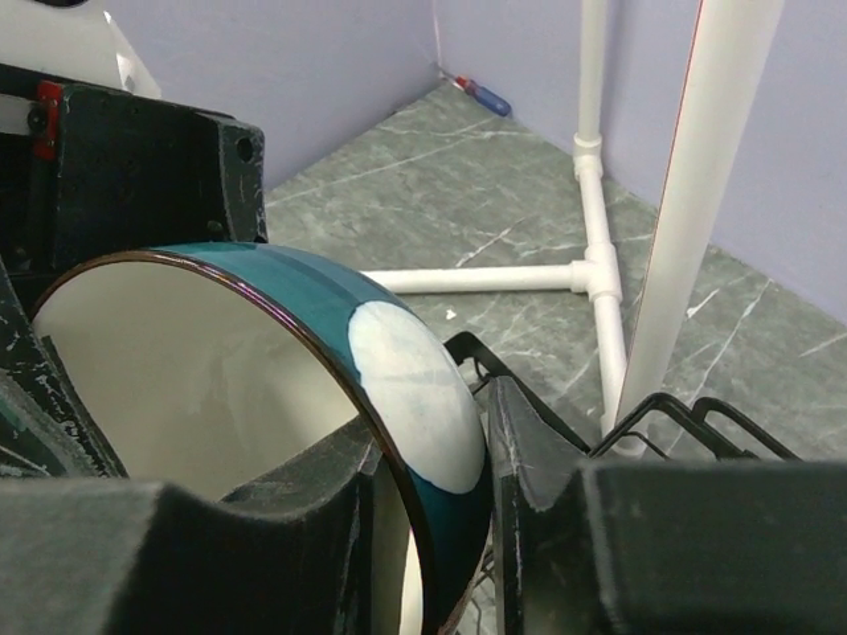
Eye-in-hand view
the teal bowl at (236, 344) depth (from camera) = 5.9 inches.
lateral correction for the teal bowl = Left 2.3 inches.
